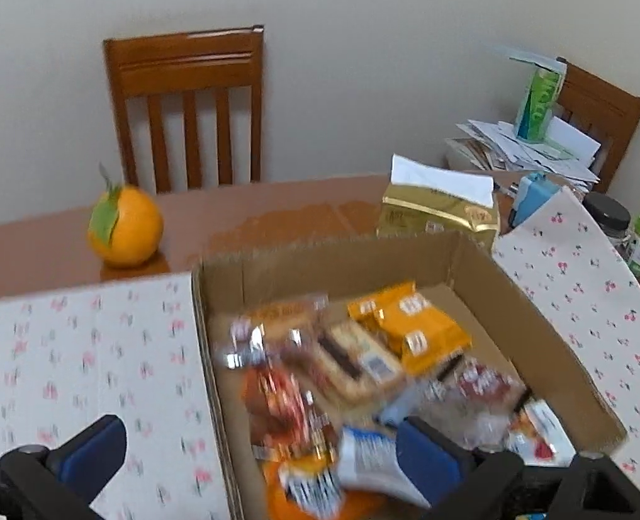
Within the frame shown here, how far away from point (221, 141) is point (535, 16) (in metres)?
1.117

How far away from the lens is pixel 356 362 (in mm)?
338

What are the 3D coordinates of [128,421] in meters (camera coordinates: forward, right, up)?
(0.315, -0.143, -0.120)

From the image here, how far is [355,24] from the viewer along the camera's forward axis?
1.184 m

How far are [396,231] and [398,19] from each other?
96.2cm

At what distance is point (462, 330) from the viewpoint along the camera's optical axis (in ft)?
1.244

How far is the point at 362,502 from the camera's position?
25.3 centimetres

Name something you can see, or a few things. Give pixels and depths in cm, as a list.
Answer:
- gold tissue pack (440,209): 49.8 cm
- cardboard box (546,332): 33.4 cm

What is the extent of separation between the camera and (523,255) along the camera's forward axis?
1.812 ft

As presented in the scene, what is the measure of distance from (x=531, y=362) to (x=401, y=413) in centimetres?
12.7

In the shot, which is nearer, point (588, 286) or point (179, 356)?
point (179, 356)

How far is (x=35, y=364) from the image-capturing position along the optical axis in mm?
346

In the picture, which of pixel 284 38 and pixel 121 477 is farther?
pixel 284 38

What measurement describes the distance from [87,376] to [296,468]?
199 mm

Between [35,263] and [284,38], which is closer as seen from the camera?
[35,263]

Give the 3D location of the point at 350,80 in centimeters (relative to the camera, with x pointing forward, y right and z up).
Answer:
(127.6, 9.6, 51.5)

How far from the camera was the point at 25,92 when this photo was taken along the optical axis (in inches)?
38.35

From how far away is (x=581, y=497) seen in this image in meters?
0.073
